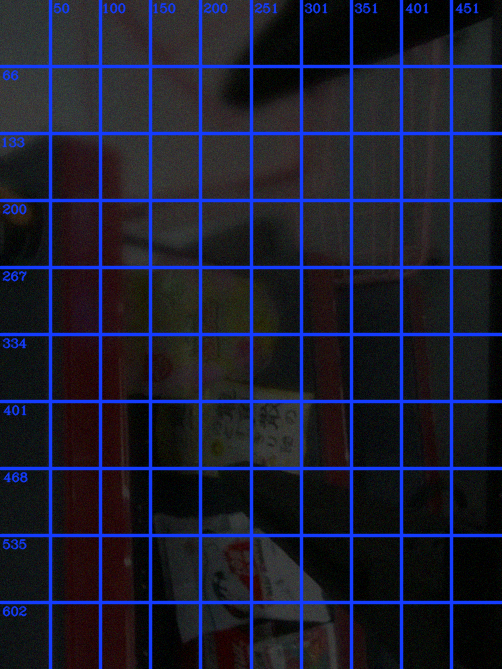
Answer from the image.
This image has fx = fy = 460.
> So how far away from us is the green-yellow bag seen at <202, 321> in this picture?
Around 57.7 cm
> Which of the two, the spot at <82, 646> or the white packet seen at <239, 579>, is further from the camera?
The white packet seen at <239, 579>
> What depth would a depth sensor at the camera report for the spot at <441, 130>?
Around 105.5 cm
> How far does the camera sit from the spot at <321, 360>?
Around 65.5 cm
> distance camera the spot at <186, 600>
Around 66.9 cm
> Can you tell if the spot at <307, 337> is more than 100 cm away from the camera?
No
